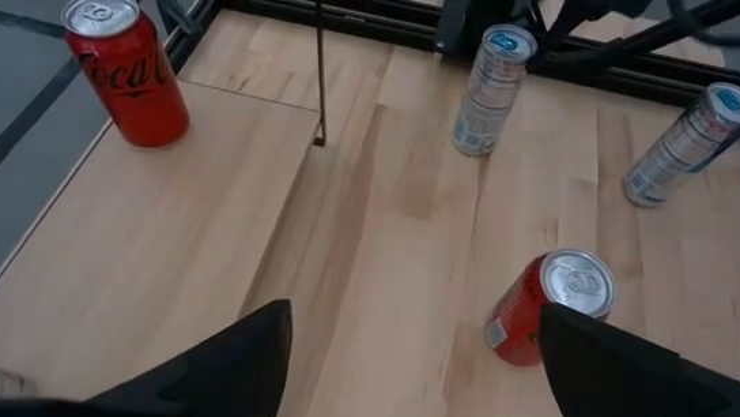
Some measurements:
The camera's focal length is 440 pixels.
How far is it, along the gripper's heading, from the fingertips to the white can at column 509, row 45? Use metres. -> Roughly 0.359 metres.
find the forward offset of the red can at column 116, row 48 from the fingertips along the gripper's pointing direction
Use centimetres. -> The red can at column 116, row 48 is 26.9 centimetres ahead.
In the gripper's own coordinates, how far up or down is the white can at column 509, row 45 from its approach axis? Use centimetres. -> You'd move 9.5 centimetres up.
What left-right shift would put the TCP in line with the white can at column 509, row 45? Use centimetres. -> Around 10.5 centimetres to the right.
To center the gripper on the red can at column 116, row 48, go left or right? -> I'm going with left.
